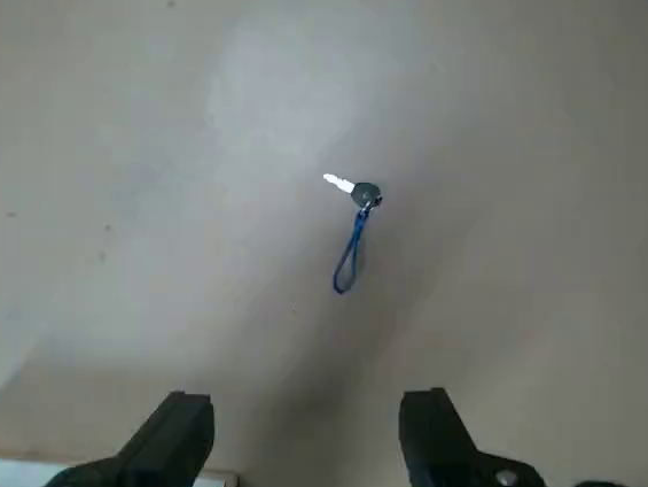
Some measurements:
The distance from the camera to the spot at pixel <315, 443> is 54 cm.
In camera coordinates, the spot at pixel <32, 80> has a depth of 46 cm.
In this image, the depth of the spot at pixel <64, 82> is roughly 46 cm.
The camera sees the spot at pixel <311, 277> at a depth of 50 cm.
The straight-line distance between the spot at pixel <311, 277> and the spot at pixel <315, 443> is 22 cm.
The camera is separated from the spot at pixel <518, 263> by 50 cm.
Seen from the camera, the spot at pixel <296, 210> lies at a depth of 49 cm.
From the lens, the spot at pixel <162, 124> is about 47 cm away.
